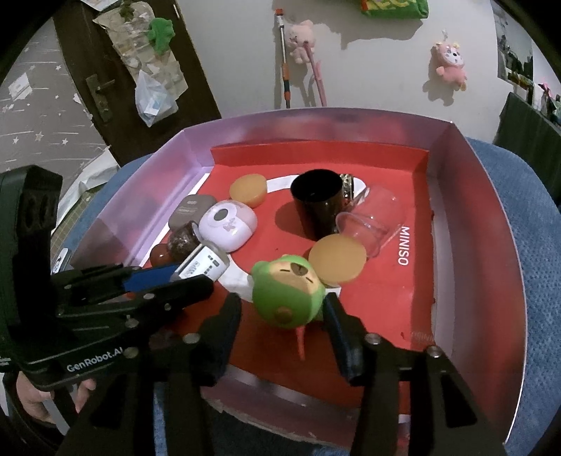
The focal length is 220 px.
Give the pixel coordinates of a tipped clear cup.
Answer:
(375,218)

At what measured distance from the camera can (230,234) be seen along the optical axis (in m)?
0.16

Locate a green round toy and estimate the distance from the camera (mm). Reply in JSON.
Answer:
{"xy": [286, 295], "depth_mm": 104}

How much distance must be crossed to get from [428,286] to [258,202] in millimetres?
161

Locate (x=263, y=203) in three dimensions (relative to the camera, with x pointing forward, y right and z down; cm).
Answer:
(20.8, -1.7, -3.9)

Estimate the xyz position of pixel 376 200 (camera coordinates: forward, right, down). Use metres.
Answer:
(0.133, 0.064, -0.029)

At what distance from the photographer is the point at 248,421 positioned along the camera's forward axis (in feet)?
0.23

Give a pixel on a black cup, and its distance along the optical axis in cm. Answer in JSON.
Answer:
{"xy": [317, 207], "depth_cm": 13.5}

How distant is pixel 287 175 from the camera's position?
0.22 m

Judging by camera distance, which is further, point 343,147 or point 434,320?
point 343,147

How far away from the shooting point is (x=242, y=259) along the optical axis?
0.570 ft

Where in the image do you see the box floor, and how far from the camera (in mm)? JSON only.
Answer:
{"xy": [386, 298], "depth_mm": 124}

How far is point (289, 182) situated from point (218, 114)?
4.654ft

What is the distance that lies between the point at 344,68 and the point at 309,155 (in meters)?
1.04

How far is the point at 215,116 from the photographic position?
124.4 centimetres

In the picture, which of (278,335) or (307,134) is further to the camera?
(307,134)

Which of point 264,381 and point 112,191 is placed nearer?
point 264,381

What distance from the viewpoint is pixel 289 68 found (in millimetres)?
887

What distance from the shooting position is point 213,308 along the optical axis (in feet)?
0.49

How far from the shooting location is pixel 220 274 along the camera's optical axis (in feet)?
0.53
